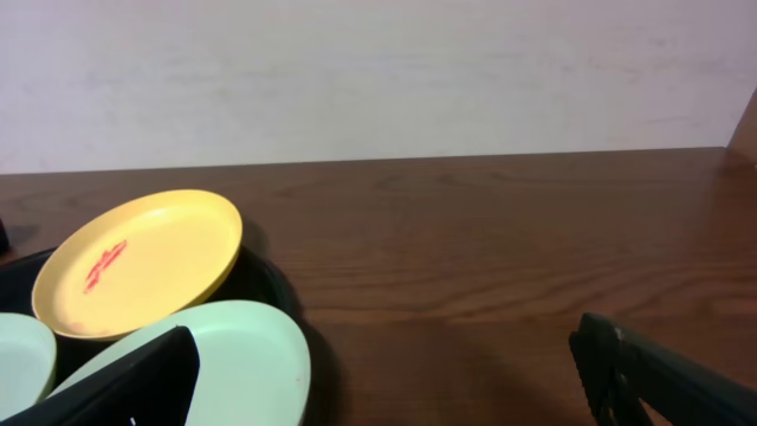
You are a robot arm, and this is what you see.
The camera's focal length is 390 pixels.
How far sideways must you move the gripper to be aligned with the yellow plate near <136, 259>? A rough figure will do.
Left by 0.24 m.
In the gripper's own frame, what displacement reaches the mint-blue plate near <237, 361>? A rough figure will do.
Left by 0.10 m / down by 0.15 m / forward by 0.14 m.
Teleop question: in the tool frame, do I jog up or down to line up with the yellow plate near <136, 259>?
Down.
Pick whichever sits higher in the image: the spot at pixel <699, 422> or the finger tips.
The finger tips.
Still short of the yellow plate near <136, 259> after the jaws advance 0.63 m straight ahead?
No.
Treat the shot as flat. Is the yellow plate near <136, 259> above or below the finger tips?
Above.
